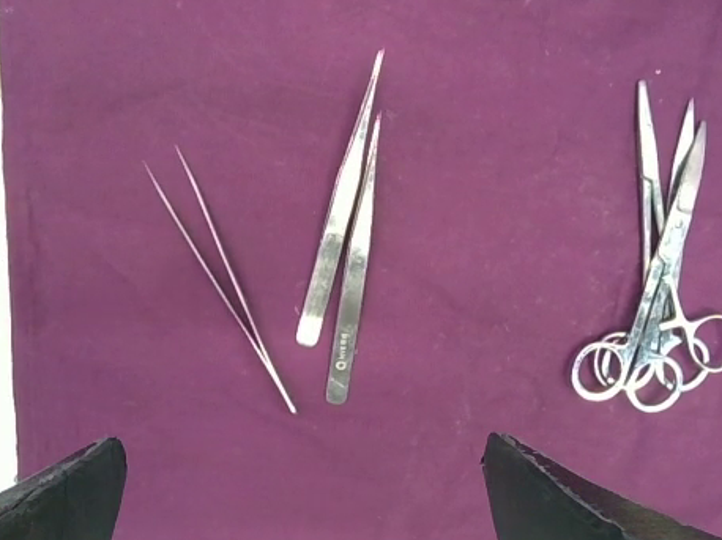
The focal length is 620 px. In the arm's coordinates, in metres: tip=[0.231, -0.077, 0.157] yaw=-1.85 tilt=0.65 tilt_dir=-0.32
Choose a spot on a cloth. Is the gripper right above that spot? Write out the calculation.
Cloth: pixel (237, 60)
Going straight down, the gripper lands at: (308, 335)
Gap right in the image ≈ -0.029 m
Gap up in the image ≈ 0.121 m
Image right, in the arm's axes = (cos(yaw), sin(yaw)) = (cos(-1.85), sin(-1.85)) = (-0.276, -0.961)
Image up, in the arm's axes = (-sin(yaw), cos(yaw)) = (0.961, -0.276)
Move = gap right * image right + gap up * image up = -0.029 * (-0.276, -0.961) + 0.121 * (0.961, -0.276) = (0.124, -0.006) m
Target = tip + move = (0.231, -0.077) + (0.124, -0.006) = (0.355, -0.083) m
Length of the move = sqrt(0.124^2 + (-0.006)^2) = 0.124 m
Lined up (within 0.02 m)? 0.124 >= 0.02, so no
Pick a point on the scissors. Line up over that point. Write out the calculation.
Scissors: pixel (639, 353)
Going straight down, the gripper lands at: (308, 335)
Gap right in the image ≈ 0.160 m
Gap up in the image ≈ -0.009 m
Image right, in the arm's axes = (cos(yaw), sin(yaw)) = (cos(-1.85), sin(-1.85)) = (-0.276, -0.961)
Image up, in the arm's axes = (-sin(yaw), cos(yaw)) = (0.961, -0.276)
Move = gap right * image right + gap up * image up = 0.160 * (-0.276, -0.961) + (-0.009) * (0.961, -0.276) = (-0.053, -0.151) m
Target = tip + move = (0.231, -0.077) + (-0.053, -0.151) = (0.178, -0.228) m
Length of the move = sqrt((-0.053)^2 + (-0.151)^2) = 0.160 m
Lined up before moving (within 0.02 m)? 0.160 >= 0.02, so no
